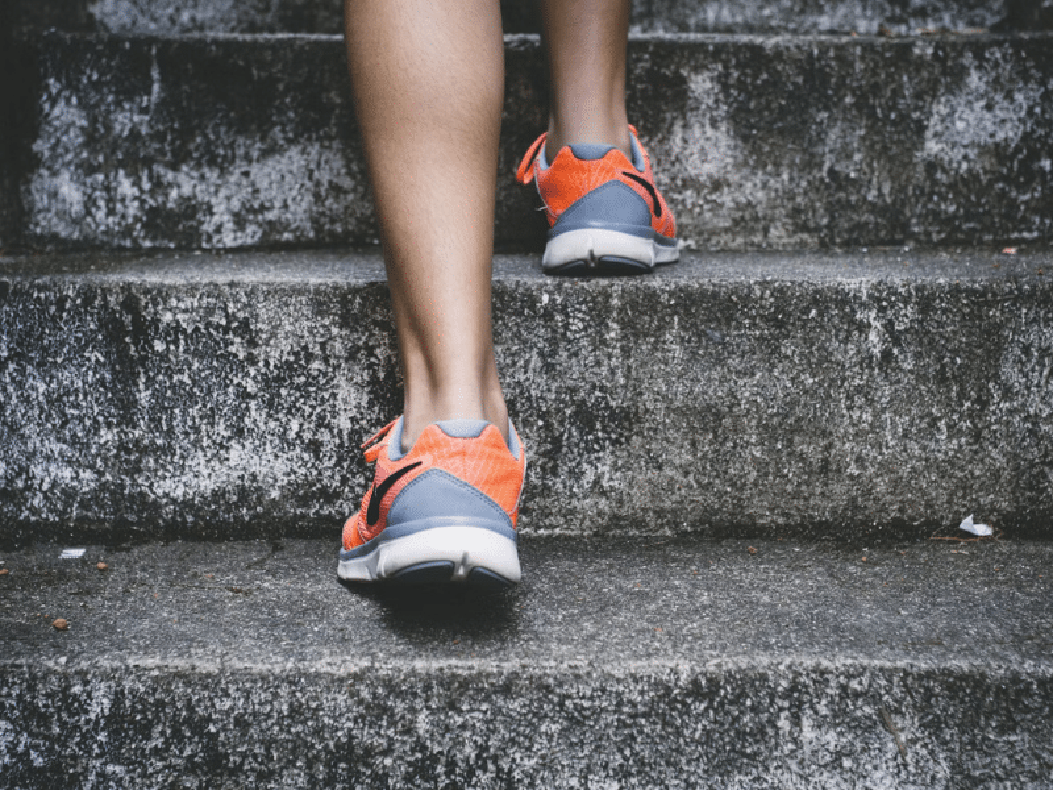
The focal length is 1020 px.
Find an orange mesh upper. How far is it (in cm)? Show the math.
Position in the image: (452, 460)
Edges: (344, 524), (525, 452)
Size in pixels = sqrt((525 - 344)^2 + (524 - 452)^2) = 195 px
True size: about 10.7 cm
Depth = focal length * true size / size in pixels = 1020 * 10.7 / 195 = 56.0 cm
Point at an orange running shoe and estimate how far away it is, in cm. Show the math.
Position in the image: (438, 507)
Edges: (340, 576), (523, 449)
Size in pixels = sqrt((523 - 340)^2 + (576 - 449)^2) = 223 px
True size: about 11.9 cm
Depth = focal length * true size / size in pixels = 1020 * 11.9 / 223 = 54.4 cm
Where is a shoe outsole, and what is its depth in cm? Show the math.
Position in the image: (437, 558)
Edges: (340, 562), (517, 556)
Size in pixels = sqrt((517 - 340)^2 + (562 - 556)^2) = 177 px
True size: about 9.2 cm
Depth = focal length * true size / size in pixels = 1020 * 9.2 / 177 = 53.0 cm
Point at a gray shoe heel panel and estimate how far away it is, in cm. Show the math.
Position in the image: (444, 500)
Edges: (395, 498), (507, 514)
Size in pixels = sqrt((507 - 395)^2 + (514 - 498)^2) = 113 px
True size: about 6.0 cm
Depth = focal length * true size / size in pixels = 1020 * 6.0 / 113 = 54.2 cm
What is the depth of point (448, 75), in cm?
57.1
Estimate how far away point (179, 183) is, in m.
0.783
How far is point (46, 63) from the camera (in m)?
0.768
